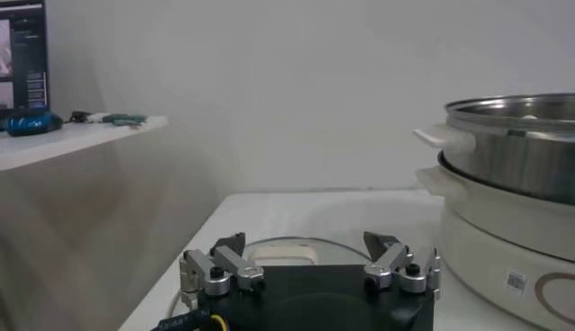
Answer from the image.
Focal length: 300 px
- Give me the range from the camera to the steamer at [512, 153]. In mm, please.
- 279 mm.
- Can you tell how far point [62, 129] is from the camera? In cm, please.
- 49.2 cm.
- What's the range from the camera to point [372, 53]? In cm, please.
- 62.3 cm.
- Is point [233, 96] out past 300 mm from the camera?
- Yes.
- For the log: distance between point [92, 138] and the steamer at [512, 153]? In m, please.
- 0.515 m.
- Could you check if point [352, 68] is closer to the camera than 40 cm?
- No.
